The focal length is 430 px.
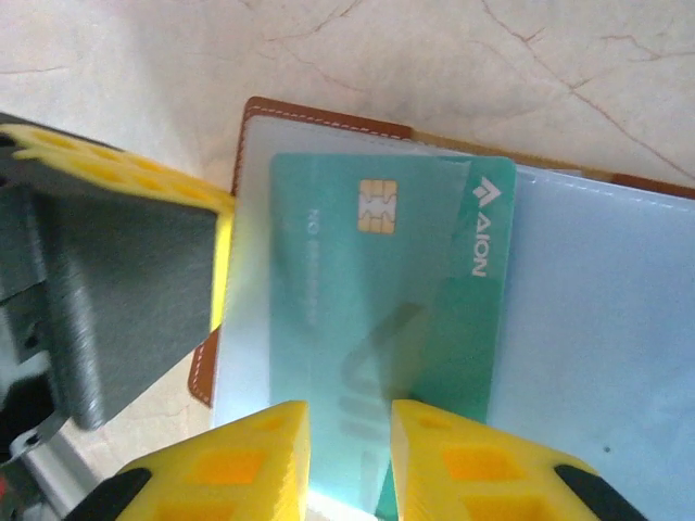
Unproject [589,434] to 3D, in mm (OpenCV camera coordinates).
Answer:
(50, 35, 86)

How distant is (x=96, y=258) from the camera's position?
78 mm

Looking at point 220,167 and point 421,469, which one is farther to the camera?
point 220,167

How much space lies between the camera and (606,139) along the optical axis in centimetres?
8.5

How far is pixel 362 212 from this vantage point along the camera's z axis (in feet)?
0.299

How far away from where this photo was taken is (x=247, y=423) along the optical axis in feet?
0.259

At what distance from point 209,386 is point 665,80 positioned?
0.156 meters

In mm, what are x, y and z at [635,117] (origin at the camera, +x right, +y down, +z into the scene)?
(57, -28, 82)

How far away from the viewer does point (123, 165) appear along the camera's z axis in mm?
107

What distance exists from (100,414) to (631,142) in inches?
4.95

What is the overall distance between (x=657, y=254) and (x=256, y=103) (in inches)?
4.38

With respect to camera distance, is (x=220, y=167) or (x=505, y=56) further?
(x=220, y=167)

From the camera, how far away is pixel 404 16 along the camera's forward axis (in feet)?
0.343

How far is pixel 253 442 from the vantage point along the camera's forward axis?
0.236 ft

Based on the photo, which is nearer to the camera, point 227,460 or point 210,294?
point 227,460

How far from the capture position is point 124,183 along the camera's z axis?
90mm

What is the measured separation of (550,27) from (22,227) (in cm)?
10.8
